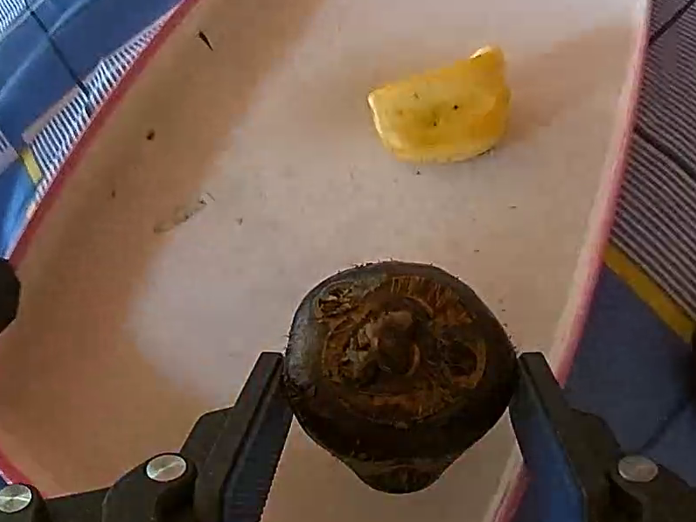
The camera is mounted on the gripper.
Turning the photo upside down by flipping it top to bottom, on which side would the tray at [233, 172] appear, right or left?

left

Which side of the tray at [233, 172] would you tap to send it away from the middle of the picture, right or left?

right

